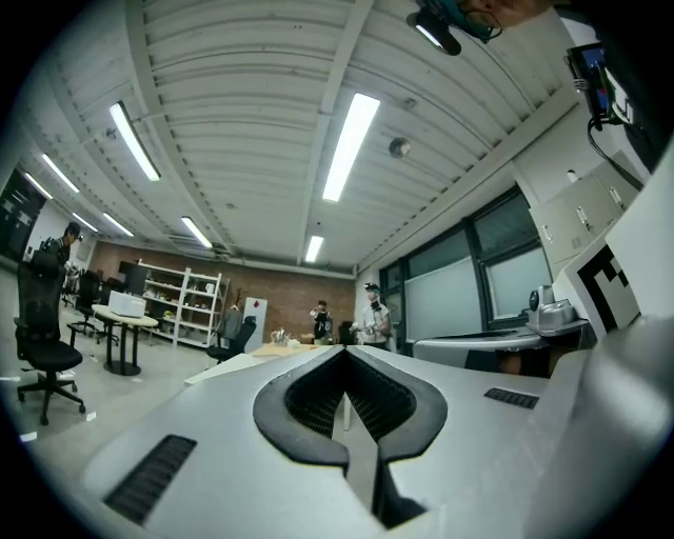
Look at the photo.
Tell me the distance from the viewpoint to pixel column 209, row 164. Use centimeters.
Roughly 153.4 centimeters from the viewpoint.
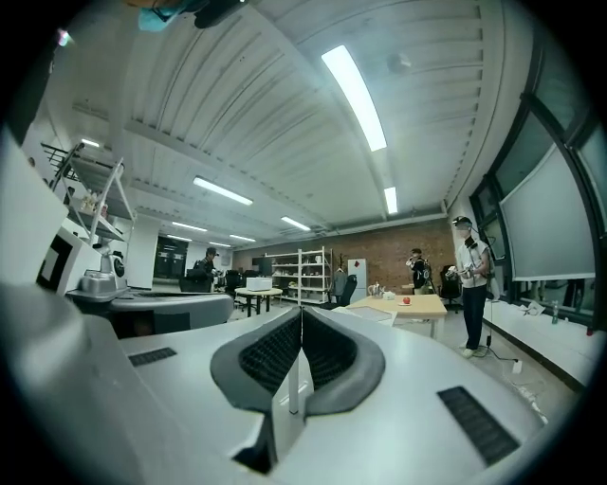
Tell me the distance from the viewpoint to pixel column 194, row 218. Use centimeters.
Roughly 432.8 centimeters from the viewpoint.
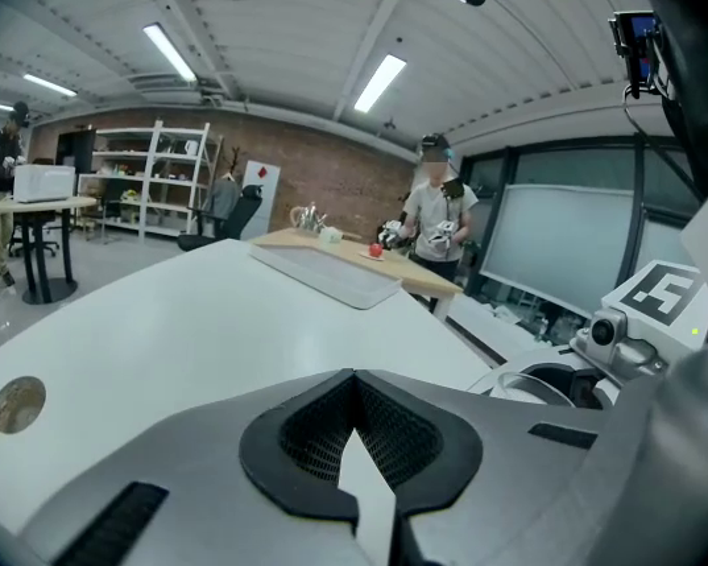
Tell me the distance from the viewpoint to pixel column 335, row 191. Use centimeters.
Roughly 355.5 centimeters from the viewpoint.
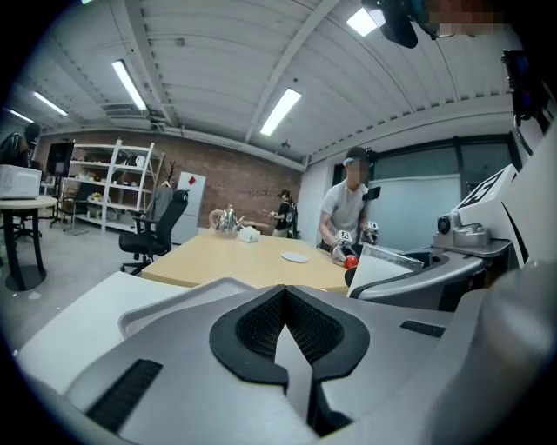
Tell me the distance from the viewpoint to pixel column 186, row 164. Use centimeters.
Roughly 262.5 centimeters from the viewpoint.
